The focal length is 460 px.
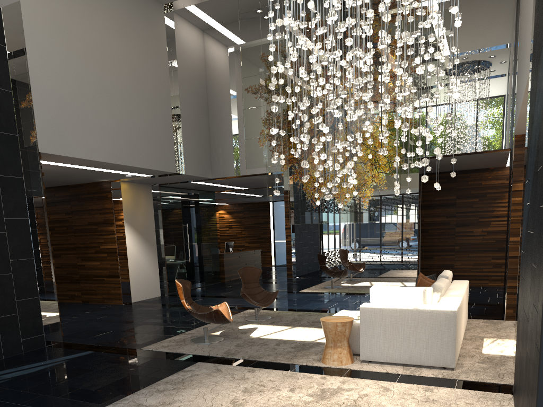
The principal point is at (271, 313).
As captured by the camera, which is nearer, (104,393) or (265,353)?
(104,393)

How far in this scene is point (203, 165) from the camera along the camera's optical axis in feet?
33.6

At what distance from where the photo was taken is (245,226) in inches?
798

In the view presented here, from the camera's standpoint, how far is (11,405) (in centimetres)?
442

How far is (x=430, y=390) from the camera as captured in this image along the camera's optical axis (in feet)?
14.2

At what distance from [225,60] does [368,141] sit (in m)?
8.17

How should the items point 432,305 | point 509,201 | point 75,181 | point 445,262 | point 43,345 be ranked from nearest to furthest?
point 432,305 < point 43,345 < point 509,201 < point 75,181 < point 445,262

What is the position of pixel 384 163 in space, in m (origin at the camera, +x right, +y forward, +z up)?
(1.98, 8.03, 2.63)

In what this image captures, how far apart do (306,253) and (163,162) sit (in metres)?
3.46

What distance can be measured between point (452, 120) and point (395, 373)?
5.69 meters

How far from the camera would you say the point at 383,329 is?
5.11 meters

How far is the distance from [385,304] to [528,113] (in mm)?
2245

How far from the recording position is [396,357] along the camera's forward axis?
5101mm

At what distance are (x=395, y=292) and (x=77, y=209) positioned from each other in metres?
8.37

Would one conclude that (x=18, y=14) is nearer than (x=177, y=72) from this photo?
Yes

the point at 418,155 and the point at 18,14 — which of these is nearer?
the point at 18,14

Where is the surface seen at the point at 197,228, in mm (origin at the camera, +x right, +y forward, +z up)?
(-2139, 13223, 2448)

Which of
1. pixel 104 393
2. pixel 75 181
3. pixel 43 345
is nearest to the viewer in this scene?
pixel 104 393

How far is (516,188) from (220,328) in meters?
5.01

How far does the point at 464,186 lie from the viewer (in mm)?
11000

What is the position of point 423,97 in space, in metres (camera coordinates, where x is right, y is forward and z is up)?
(0.87, 2.62, 1.24)

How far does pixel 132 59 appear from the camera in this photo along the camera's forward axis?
814 cm

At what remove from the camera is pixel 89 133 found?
7.35 metres
